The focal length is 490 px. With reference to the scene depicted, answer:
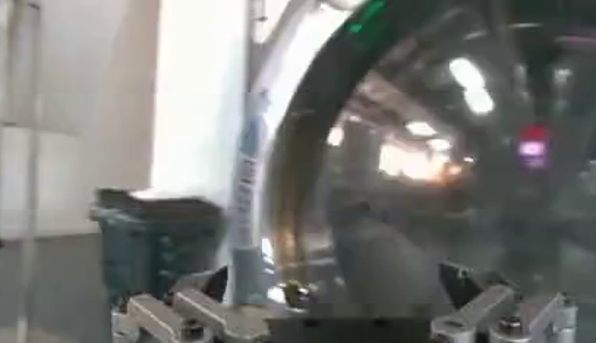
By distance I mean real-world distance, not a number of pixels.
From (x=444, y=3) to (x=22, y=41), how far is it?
138.2 cm

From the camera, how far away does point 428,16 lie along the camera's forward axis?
41.3cm

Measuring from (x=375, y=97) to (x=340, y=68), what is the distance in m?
0.043

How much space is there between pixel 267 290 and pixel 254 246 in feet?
0.142

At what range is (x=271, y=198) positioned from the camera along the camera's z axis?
0.468 metres

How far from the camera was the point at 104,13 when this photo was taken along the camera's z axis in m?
1.567

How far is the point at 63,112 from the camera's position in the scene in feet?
5.063

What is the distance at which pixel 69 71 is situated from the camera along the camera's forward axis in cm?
152.7

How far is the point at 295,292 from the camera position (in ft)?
1.535

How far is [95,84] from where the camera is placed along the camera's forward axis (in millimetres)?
1598

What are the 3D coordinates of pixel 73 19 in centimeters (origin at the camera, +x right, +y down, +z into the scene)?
(-69.3, -46.9, 150.5)

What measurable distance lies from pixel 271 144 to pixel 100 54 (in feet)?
4.373

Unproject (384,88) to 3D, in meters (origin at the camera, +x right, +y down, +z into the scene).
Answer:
(0.081, -0.078, 0.451)

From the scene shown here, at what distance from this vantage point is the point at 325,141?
47.5 cm

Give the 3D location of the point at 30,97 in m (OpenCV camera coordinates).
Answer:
(-0.796, -0.220, 1.456)

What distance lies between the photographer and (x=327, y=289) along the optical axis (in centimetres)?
47.2
